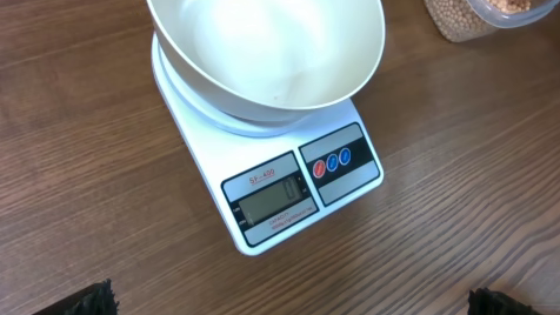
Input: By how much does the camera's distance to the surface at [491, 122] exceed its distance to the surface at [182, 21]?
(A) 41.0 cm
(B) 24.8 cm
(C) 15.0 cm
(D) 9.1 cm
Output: (C)
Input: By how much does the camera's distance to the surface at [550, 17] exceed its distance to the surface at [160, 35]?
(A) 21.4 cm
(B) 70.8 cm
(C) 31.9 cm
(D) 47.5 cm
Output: (C)
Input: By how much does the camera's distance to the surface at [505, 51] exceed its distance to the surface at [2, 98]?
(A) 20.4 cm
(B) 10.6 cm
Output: (A)
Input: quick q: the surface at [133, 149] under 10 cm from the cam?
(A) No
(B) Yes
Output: (A)
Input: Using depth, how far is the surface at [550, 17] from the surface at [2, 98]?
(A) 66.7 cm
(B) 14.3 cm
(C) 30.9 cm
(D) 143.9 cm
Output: (A)
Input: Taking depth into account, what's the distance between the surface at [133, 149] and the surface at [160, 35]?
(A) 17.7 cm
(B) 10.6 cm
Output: (B)
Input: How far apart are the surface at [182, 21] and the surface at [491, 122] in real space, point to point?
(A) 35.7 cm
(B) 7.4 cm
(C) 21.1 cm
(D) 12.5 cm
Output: (A)
